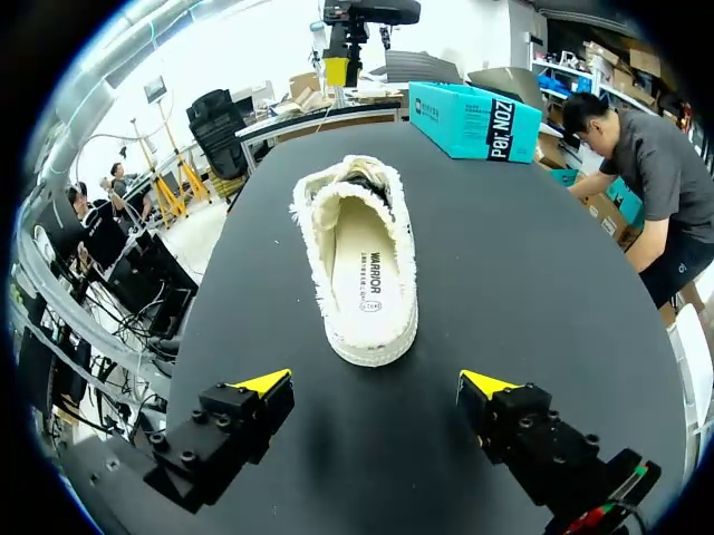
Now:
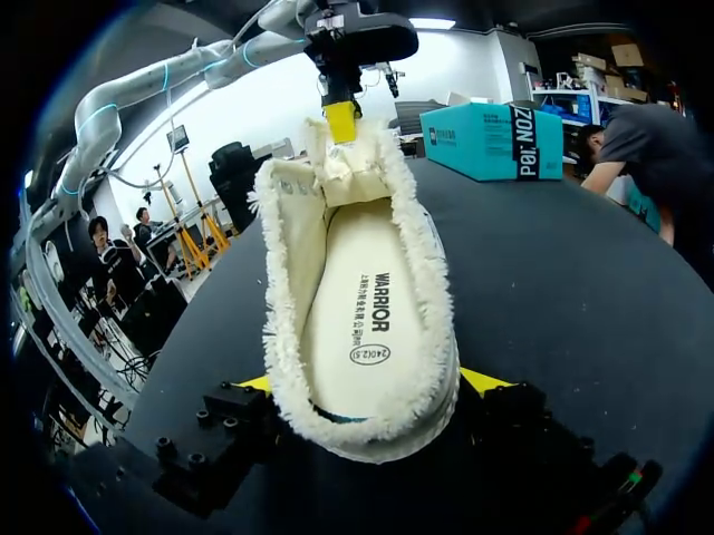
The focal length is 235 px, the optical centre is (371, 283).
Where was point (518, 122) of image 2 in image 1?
[497, 113]
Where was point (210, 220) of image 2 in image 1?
[186, 166]
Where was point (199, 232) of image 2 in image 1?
[174, 179]
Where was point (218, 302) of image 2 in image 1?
[241, 258]
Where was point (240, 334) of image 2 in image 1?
[270, 282]
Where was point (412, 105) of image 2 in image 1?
[402, 55]
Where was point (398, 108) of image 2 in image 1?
[388, 57]
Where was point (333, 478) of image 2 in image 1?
[348, 363]
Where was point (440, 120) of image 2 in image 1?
[427, 96]
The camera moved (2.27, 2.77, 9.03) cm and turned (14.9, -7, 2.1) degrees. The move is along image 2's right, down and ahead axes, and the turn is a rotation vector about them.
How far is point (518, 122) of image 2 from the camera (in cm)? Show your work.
Match in image 1: (497, 113)
Lens distortion: too large to triangulate
Estimated depth: about 28.5 cm
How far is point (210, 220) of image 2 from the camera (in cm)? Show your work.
Match in image 1: (186, 166)
Lens distortion: too large to triangulate
Estimated depth: about 236.6 cm
